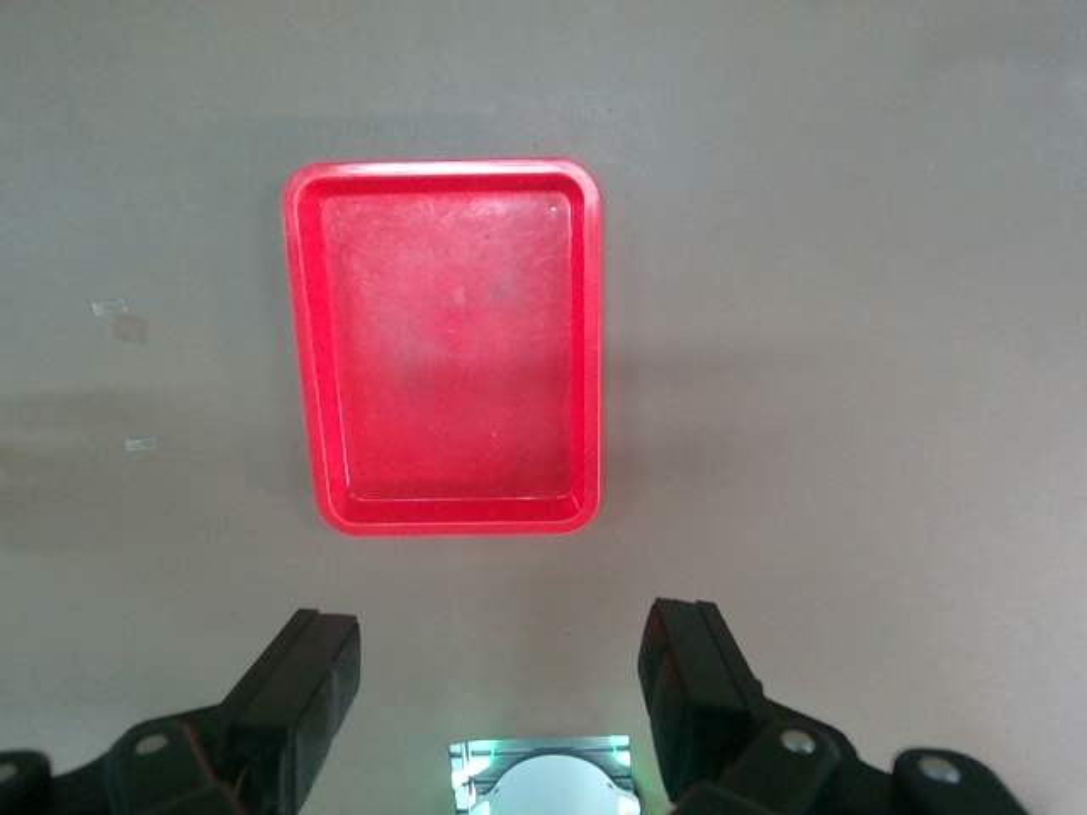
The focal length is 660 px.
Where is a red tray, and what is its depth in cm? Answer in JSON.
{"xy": [447, 275], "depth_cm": 58.3}
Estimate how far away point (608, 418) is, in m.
0.618
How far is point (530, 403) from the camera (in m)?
0.614
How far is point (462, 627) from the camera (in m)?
0.679
